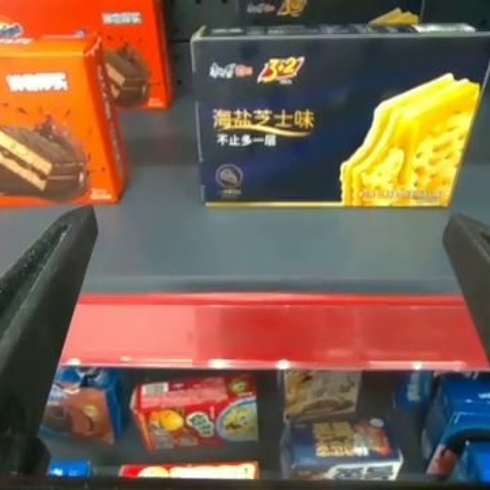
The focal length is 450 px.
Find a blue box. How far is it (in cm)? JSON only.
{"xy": [334, 448], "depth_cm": 42.5}
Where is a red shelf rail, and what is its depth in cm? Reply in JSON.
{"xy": [242, 331], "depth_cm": 23.5}
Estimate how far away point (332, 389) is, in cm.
59.1
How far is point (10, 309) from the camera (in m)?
0.09
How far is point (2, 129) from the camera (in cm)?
26.4
